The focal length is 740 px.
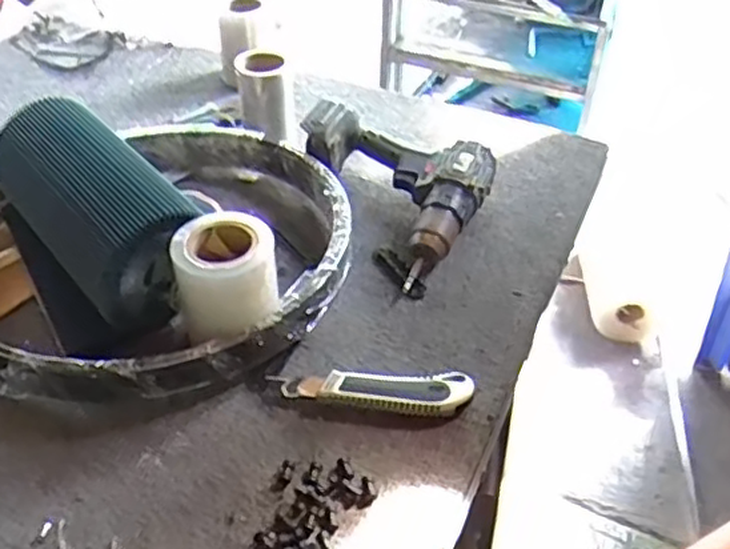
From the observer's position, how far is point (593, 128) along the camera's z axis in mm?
2586

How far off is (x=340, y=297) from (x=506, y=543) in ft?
4.026

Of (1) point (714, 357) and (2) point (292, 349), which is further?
(1) point (714, 357)

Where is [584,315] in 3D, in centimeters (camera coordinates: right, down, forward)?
(70.1, 13.0, 237.9)

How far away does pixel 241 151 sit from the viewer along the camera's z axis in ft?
2.766

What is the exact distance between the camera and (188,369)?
58.5 cm

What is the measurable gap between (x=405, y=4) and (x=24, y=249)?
210.2 cm

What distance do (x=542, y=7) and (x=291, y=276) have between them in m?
1.863

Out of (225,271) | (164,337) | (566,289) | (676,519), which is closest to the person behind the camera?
(225,271)

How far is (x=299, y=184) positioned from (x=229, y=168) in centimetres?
9.8

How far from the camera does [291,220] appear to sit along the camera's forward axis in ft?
2.754

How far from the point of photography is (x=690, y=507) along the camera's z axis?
5.973ft

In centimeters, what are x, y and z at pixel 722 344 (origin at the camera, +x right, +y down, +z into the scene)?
(98.9, 19.3, 205.7)

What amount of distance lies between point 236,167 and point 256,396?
0.334 metres

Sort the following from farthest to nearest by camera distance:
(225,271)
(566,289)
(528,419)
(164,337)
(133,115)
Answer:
(566,289) → (528,419) → (133,115) → (164,337) → (225,271)

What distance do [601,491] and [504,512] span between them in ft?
0.888

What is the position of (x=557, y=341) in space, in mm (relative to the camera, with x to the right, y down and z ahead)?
(577, 202, 2232)

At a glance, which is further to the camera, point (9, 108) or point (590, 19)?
point (590, 19)

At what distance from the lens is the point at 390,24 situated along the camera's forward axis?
2648 mm

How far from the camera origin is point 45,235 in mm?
674

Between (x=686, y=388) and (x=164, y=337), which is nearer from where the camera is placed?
(x=164, y=337)

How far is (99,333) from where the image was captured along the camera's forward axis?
2.093 feet

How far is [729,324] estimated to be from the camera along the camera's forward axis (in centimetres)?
202.6
